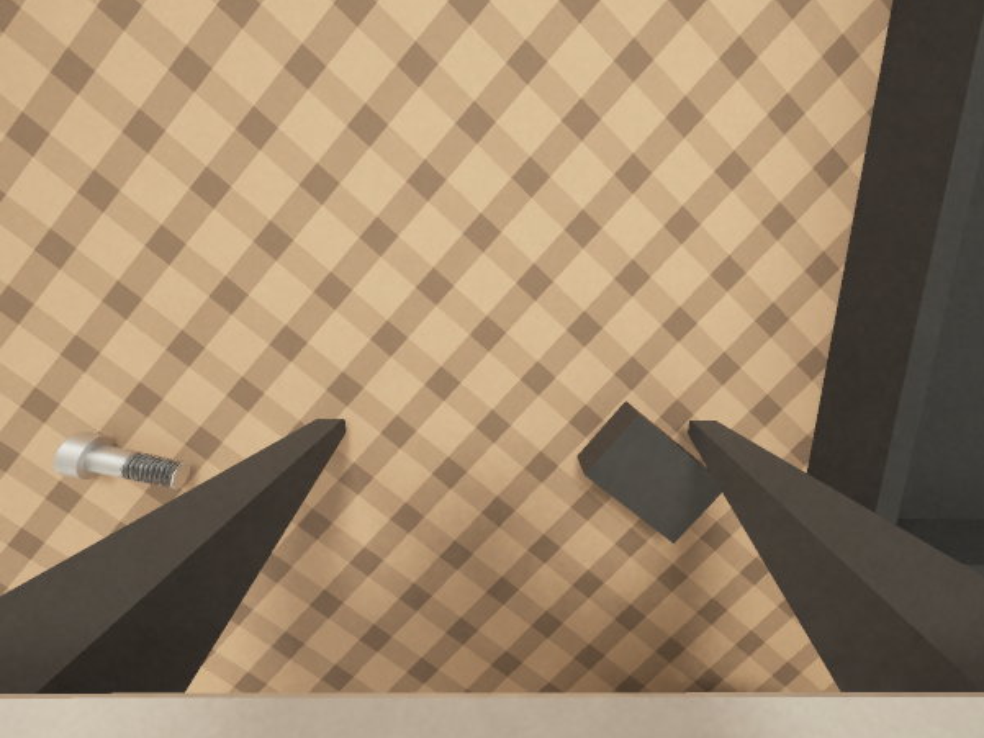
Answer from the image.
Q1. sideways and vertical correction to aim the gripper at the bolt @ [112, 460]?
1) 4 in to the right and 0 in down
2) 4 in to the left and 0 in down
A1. 2

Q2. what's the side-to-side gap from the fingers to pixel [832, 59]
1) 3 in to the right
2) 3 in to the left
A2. 1

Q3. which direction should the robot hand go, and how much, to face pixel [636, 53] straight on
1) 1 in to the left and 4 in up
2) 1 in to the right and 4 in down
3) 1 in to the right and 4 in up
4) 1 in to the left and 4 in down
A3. 3

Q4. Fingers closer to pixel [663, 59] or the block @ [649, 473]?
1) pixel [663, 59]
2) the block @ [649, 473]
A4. 2

